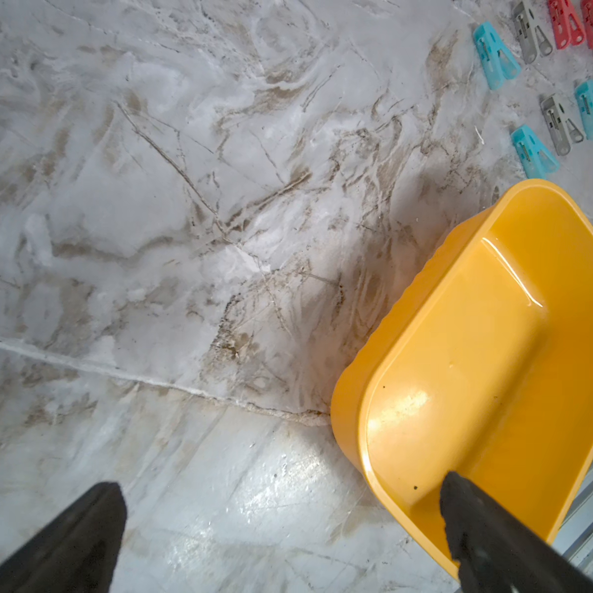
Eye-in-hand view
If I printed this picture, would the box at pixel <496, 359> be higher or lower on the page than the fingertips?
higher
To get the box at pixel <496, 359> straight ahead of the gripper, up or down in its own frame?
down
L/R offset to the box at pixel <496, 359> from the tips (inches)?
right: 7.4
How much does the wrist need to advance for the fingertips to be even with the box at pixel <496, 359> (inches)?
7.1
